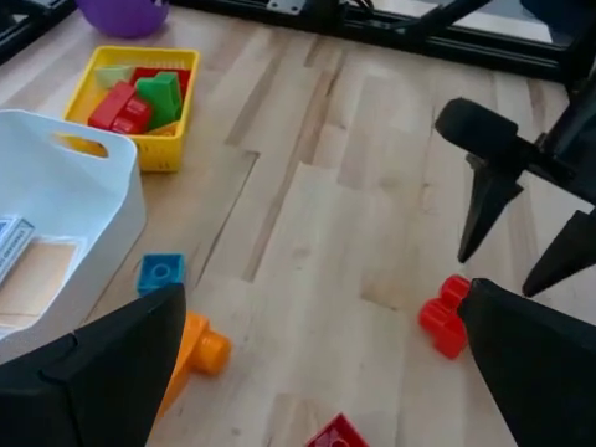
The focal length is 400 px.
Would shoving the white tray near x=3, y=173 leftward bring it closer to the middle of the picture?
[A] no
[B] yes
[A]
A curtain drawn across the picture starting from the left side would cover which first, the small blue block near x=163, y=268 or the red block near x=438, y=318?
[A] the small blue block
[B] the red block
[A]
If the aim is to nudge the red block near x=438, y=318 so it ends up nearer the small blue block near x=163, y=268, should the gripper contact the red block near x=438, y=318 on its right or left side from the camera's perspective?
[A] right
[B] left
[A]
